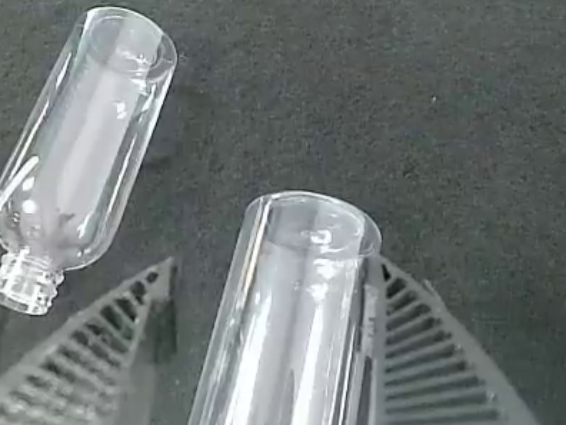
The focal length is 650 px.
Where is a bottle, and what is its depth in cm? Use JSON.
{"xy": [92, 122], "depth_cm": 21.5}
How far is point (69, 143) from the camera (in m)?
0.210
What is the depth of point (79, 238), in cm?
20.3
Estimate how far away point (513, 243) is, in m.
0.199
